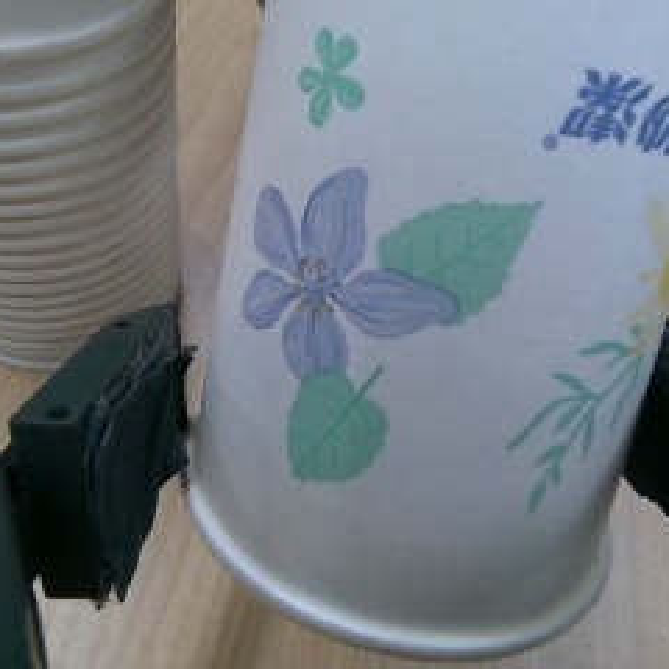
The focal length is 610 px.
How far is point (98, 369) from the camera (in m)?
0.078
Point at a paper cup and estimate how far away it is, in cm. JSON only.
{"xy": [483, 135], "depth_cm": 5.7}
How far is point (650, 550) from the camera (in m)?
0.181
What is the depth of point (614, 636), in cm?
16.5
